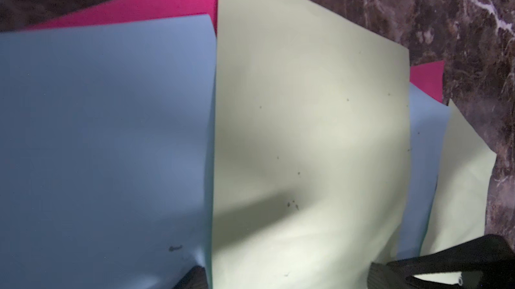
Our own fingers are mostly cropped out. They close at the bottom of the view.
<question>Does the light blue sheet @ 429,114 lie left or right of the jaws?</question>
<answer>Right</answer>
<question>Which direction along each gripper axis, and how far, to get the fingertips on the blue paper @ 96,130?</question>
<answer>6.6 cm to the left, 5.9 cm up and 0.9 cm forward</answer>
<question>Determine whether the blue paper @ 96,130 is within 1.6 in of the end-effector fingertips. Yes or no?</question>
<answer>No</answer>
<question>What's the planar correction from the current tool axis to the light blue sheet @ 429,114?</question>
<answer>12.8 cm to the right and 2.7 cm up</answer>
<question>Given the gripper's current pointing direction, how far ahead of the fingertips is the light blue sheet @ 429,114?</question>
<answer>12.3 cm</answer>
